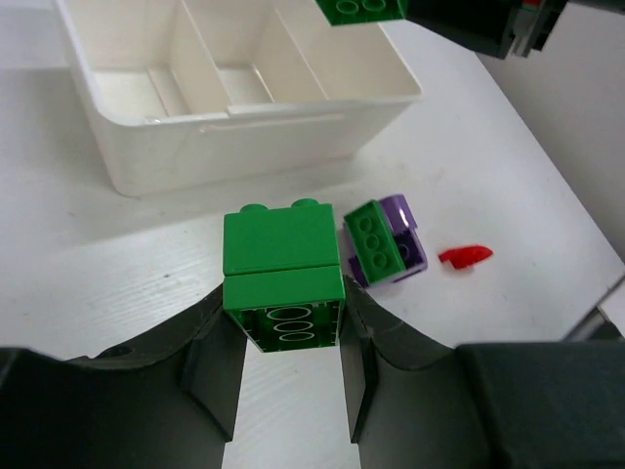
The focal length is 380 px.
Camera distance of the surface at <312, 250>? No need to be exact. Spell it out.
One hundred seven millimetres
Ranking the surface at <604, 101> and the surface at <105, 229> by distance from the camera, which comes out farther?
The surface at <604, 101>
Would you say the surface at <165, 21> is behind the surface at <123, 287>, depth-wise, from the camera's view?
Yes
